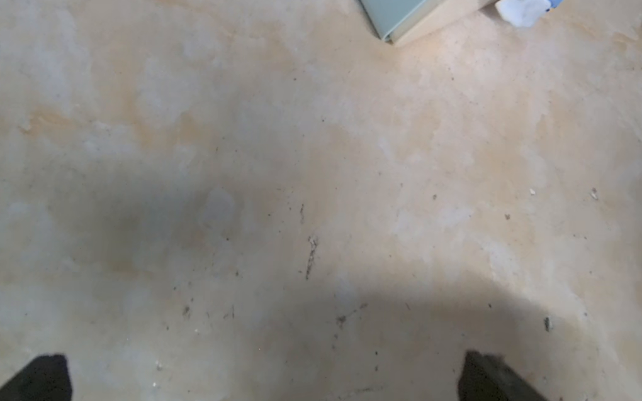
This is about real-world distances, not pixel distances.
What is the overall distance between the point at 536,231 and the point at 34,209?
9.06 inches

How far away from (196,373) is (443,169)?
140 millimetres

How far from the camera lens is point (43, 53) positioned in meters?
0.150

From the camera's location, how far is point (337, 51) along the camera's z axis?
0.201 m

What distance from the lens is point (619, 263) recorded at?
25.4 cm

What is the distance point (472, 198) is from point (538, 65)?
0.317ft

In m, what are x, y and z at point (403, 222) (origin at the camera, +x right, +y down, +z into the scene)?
(0.037, 0.008, 0.203)

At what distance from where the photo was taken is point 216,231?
169mm

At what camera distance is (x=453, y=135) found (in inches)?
8.73

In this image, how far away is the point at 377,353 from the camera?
0.190 meters

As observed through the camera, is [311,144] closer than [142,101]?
No

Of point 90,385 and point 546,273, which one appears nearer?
point 90,385

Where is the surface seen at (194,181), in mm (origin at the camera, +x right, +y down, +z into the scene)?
(-52, -8, 167)

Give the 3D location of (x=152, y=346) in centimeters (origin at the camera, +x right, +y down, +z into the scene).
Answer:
(-6.2, 4.8, 15.6)

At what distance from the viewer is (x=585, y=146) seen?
0.259 meters

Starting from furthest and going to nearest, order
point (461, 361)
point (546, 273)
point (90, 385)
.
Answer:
point (546, 273)
point (461, 361)
point (90, 385)

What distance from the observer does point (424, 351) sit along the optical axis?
0.652 feet

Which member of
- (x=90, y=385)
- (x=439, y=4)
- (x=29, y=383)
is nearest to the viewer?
(x=29, y=383)

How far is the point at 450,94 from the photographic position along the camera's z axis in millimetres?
225

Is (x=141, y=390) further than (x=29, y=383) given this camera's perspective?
Yes

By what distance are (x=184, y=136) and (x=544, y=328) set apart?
19.1 centimetres

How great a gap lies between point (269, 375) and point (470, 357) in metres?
0.090

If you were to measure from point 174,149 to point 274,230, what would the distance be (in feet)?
0.168
